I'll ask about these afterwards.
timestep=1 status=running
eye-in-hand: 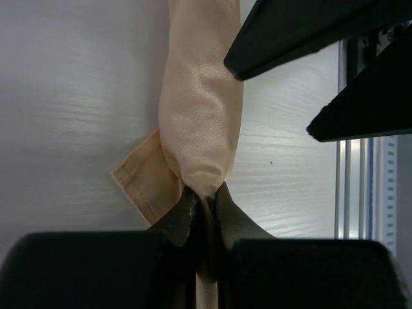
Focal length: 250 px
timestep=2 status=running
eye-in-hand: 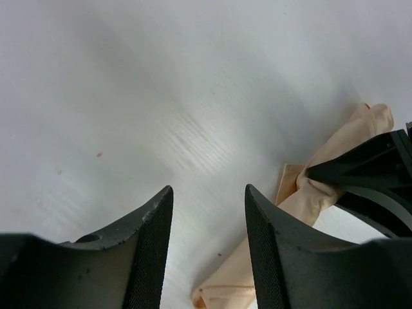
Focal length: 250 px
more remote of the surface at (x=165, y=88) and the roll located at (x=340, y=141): The roll located at (x=340, y=141)
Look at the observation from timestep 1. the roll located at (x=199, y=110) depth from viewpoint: 4.8 inches
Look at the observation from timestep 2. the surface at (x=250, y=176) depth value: 9.5 inches
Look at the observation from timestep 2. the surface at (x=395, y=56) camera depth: 12.0 inches
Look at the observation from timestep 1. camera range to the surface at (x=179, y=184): 5.3 inches
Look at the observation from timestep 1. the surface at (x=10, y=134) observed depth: 4.2 inches
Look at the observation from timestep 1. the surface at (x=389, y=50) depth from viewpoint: 4.7 inches
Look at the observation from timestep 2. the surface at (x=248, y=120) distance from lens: 9.3 inches
